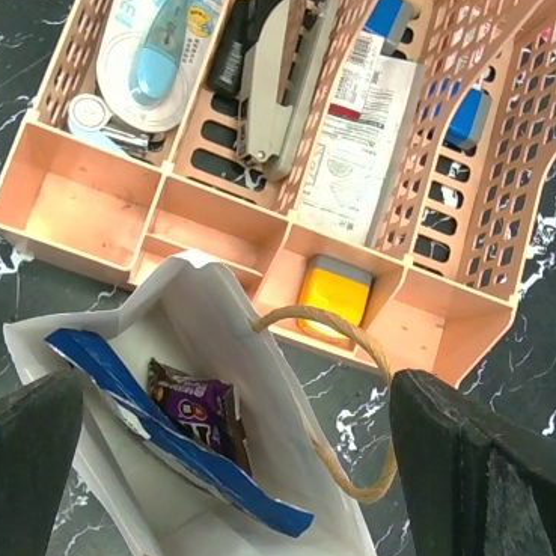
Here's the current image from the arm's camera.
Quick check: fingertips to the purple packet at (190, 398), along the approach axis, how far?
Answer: About 101mm.
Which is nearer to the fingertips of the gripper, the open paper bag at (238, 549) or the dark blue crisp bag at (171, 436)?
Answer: The dark blue crisp bag.
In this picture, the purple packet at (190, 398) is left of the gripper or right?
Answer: Left.
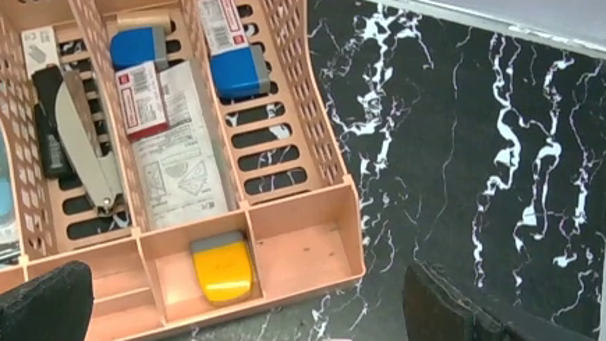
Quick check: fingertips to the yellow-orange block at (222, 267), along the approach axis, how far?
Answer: About 154mm.
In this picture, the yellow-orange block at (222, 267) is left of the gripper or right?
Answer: Left.
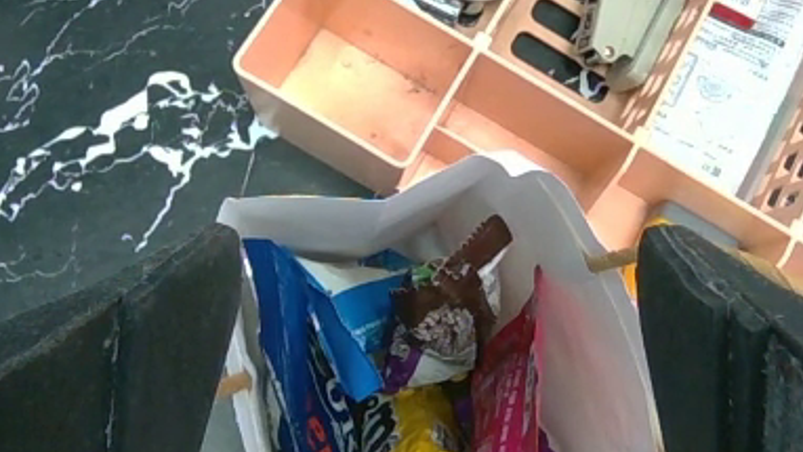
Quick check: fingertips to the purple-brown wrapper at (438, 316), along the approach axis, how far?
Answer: About 54mm.
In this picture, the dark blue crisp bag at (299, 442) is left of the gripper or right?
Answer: Left.
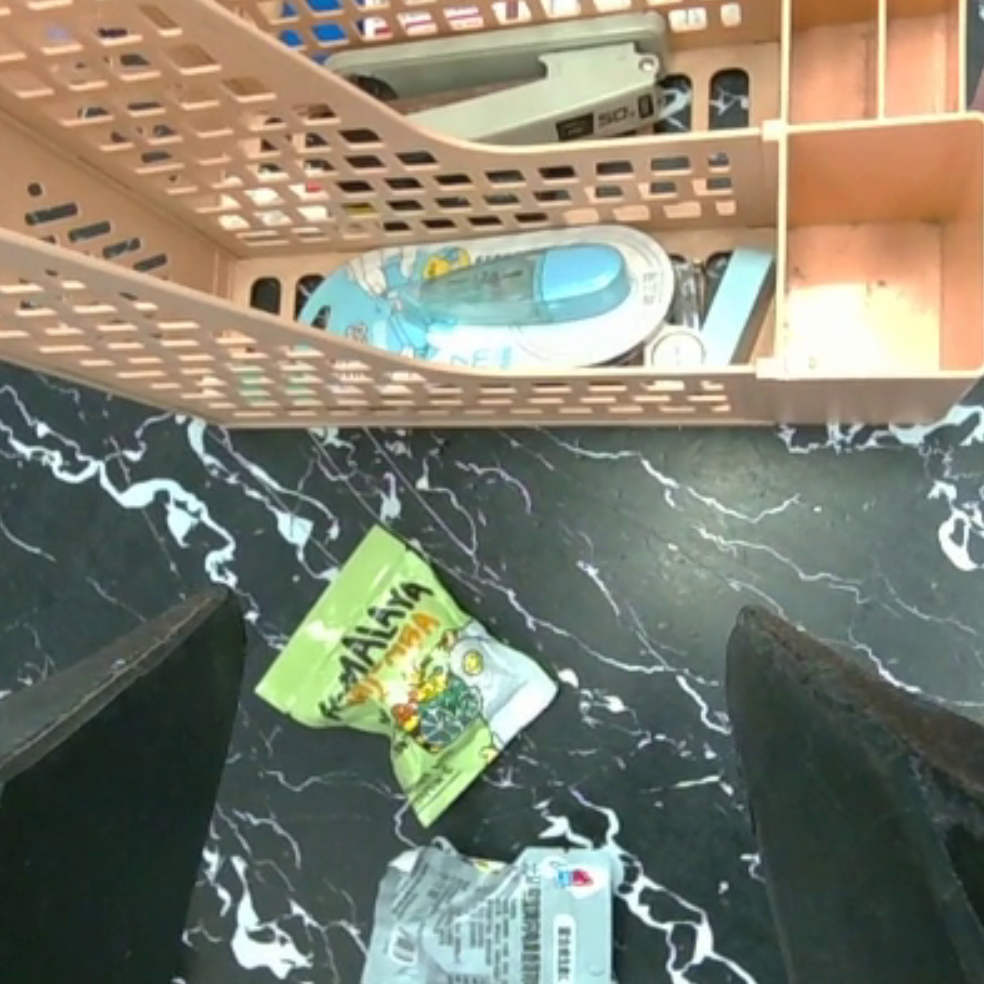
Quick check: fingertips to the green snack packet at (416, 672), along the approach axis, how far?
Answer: About 126mm.
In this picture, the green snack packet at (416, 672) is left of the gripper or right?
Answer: Left.
